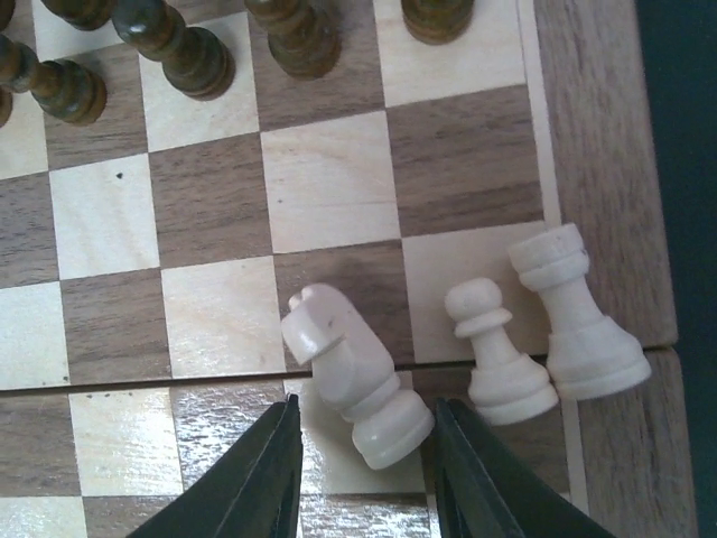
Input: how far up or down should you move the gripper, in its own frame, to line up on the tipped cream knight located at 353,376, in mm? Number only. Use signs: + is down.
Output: -15
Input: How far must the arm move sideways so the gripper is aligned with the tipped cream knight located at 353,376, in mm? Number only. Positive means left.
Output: 3
